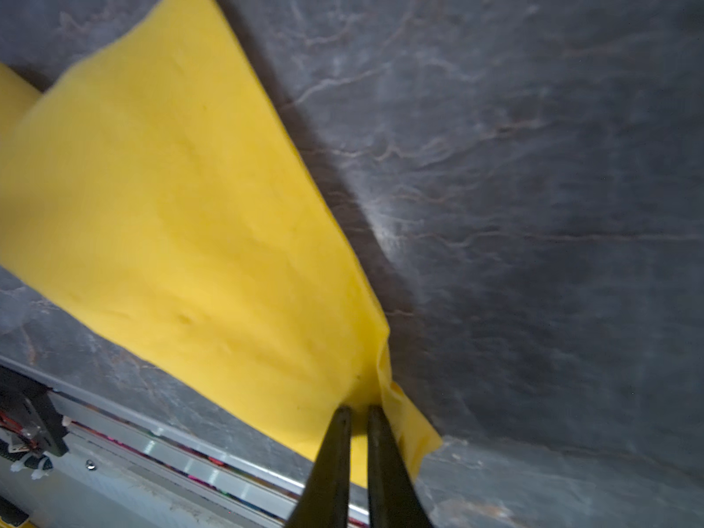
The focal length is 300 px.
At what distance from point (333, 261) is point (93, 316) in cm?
9.4

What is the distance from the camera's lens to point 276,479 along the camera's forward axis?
156mm

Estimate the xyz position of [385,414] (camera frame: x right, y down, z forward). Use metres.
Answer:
(0.010, 0.041, 0.088)

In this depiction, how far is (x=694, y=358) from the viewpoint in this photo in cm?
6.4

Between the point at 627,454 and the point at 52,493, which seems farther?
the point at 52,493

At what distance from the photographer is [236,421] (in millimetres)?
144

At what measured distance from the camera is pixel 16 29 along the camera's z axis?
0.094 m

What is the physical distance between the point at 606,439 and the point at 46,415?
340 mm

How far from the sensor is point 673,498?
7.9 centimetres

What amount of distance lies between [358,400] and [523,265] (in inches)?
2.46

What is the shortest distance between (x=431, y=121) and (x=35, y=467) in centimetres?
46.5

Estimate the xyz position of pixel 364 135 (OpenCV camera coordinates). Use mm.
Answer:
(3, -29, 69)

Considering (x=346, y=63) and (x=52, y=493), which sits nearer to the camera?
(x=346, y=63)

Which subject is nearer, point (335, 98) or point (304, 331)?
point (335, 98)

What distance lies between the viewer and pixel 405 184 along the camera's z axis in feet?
0.232

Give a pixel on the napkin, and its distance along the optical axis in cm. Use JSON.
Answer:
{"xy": [182, 219], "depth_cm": 8.7}

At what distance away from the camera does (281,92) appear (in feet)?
0.235

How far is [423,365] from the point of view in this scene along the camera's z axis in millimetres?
91
